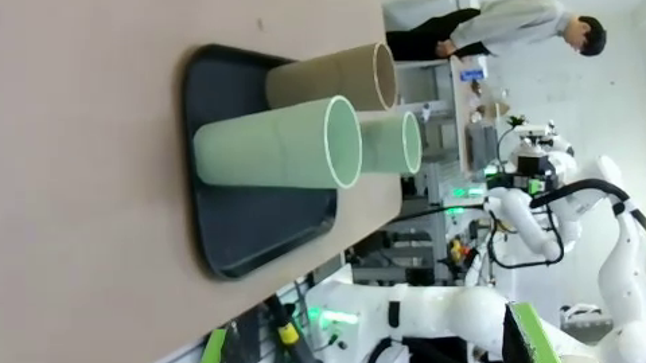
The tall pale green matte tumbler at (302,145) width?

Close to 7.2cm.

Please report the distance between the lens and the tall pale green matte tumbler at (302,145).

About 43.1cm from the camera.

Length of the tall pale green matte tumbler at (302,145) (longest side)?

Maybe 17.0cm.

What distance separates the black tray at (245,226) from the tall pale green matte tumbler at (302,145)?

Estimated: 18.4cm.

